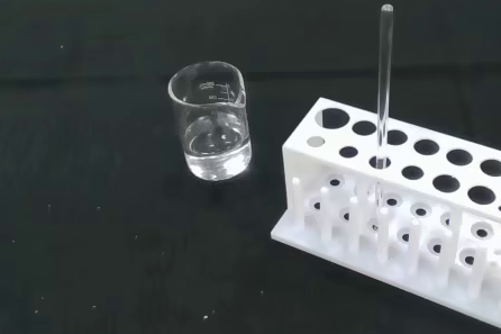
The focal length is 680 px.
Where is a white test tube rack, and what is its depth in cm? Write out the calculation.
Location: (463, 231)
Opposite edges: (392, 285), (438, 133)
Span in the image = √((438 - 392)² + (285 - 133)²) = 159 px
Physical span ≈ 13.2 cm
Distance = focal length · physical span / span in the image = 680 · 13.2 / 159 = 56.5 cm
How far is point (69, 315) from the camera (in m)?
0.556
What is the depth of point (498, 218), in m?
0.512
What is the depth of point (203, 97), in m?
0.670
